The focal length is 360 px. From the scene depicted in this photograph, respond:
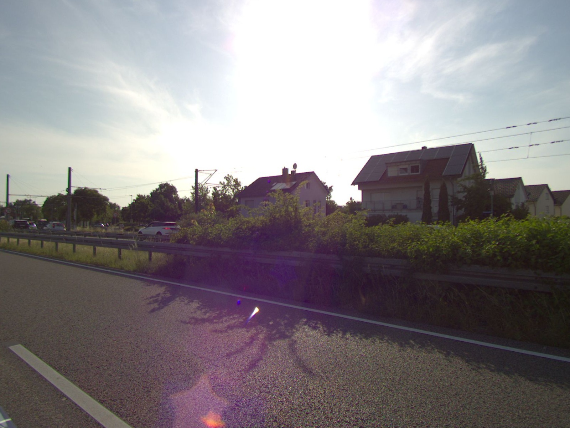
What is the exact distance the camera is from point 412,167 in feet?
136

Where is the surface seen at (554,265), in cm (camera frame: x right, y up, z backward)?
(337, -63, -474)

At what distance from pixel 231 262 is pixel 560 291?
5814mm

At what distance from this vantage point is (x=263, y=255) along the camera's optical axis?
7762mm

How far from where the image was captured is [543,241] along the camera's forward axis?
4.95 meters

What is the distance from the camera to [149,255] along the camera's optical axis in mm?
12582

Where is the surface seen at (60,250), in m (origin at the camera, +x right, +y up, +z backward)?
(-10.88, -1.72, -16.41)

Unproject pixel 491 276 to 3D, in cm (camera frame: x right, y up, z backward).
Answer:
(292, -86, -532)

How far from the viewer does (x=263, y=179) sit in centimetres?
6041

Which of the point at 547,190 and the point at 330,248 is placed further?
the point at 547,190

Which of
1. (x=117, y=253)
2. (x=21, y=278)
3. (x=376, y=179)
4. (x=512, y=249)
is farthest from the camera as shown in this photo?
(x=376, y=179)

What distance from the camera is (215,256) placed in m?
8.53

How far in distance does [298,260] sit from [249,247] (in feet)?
3.83

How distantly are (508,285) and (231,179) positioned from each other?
72194mm

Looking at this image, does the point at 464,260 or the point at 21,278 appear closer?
the point at 464,260

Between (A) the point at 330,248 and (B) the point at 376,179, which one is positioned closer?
(A) the point at 330,248

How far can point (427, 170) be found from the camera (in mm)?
40570

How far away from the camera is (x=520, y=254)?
5.04 m

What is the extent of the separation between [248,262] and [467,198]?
3224cm

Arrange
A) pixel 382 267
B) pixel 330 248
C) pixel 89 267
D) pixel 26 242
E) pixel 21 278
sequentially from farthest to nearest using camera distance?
pixel 26 242
pixel 89 267
pixel 21 278
pixel 330 248
pixel 382 267

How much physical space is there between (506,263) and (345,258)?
2.42 m

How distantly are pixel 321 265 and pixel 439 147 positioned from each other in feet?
136

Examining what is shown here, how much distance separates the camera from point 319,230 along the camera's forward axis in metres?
7.68
